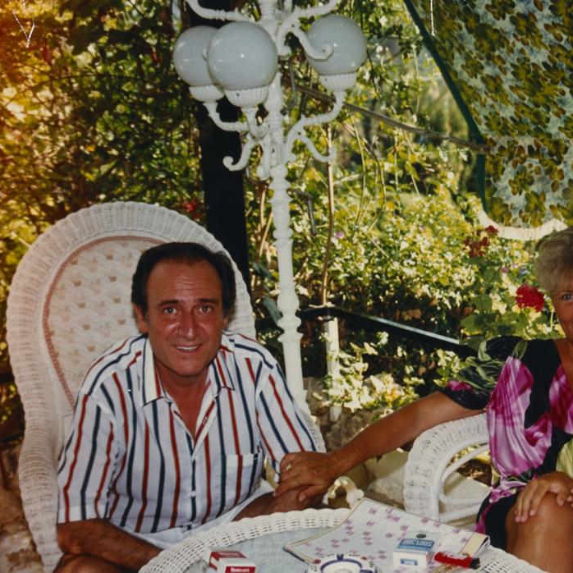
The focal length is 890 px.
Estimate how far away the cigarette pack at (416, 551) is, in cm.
149.5
